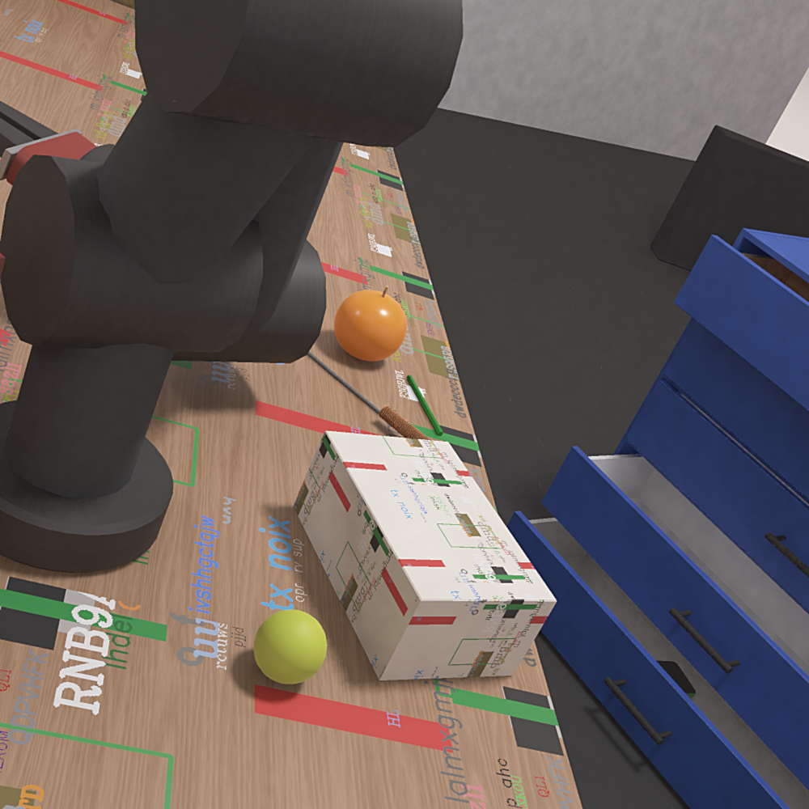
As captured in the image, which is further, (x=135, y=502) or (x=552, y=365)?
(x=552, y=365)

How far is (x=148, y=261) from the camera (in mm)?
569

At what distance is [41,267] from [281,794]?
0.286m

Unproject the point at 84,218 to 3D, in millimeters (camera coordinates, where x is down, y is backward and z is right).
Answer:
(-87, -554, -151)

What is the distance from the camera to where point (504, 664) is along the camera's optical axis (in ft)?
2.348

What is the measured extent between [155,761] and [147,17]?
343 millimetres

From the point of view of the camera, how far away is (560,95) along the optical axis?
4.714m

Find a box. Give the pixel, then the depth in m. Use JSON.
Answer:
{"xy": [420, 558], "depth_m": 0.679}

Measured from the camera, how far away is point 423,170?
144.82 inches

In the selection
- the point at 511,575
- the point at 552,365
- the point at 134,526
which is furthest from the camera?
the point at 552,365

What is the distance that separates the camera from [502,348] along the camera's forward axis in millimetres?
2748

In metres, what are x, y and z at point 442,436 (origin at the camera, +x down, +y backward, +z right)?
(0.026, -0.951, 0.031)

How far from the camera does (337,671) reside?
2.198 ft

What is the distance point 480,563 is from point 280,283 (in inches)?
8.45

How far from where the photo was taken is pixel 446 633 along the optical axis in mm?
674

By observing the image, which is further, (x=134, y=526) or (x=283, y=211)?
(x=134, y=526)

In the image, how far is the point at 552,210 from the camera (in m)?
3.852

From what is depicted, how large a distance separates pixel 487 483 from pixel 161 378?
1.127ft
